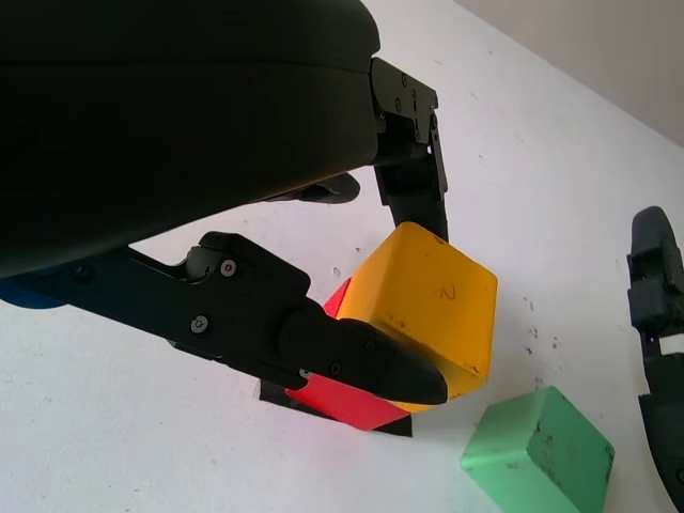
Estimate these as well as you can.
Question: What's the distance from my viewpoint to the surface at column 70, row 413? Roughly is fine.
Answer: 0.16 m

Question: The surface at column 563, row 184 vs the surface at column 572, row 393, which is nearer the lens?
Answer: the surface at column 572, row 393

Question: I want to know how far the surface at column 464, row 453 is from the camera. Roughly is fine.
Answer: 0.22 m

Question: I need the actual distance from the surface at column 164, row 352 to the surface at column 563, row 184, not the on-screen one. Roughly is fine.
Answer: 0.37 m

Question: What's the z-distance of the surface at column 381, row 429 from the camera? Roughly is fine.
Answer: 0.21 m

